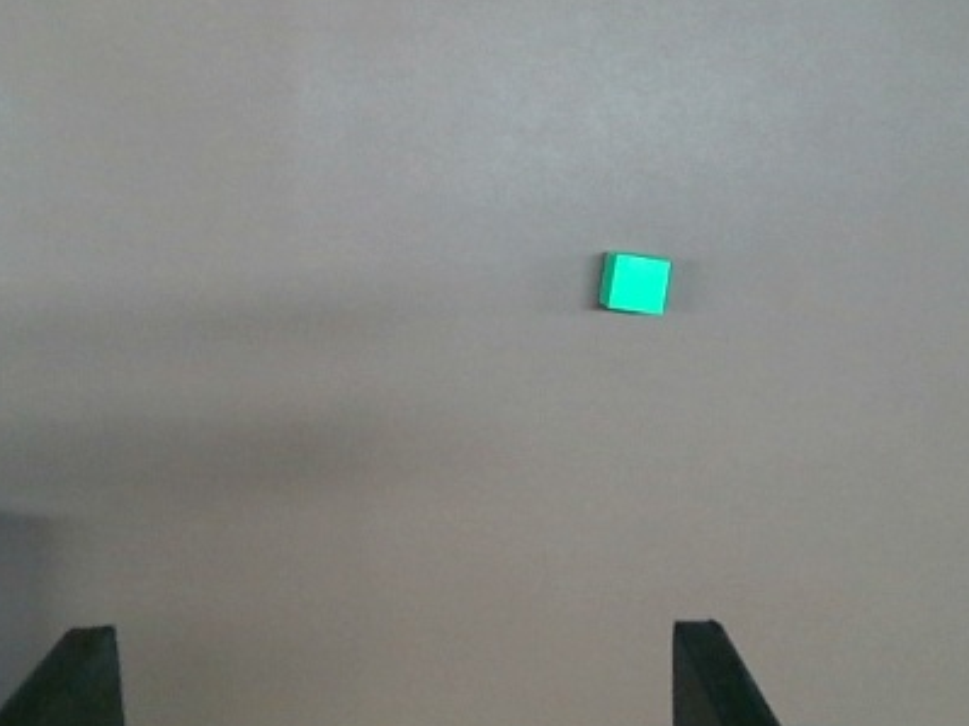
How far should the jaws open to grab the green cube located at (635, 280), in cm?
about 4.2 cm
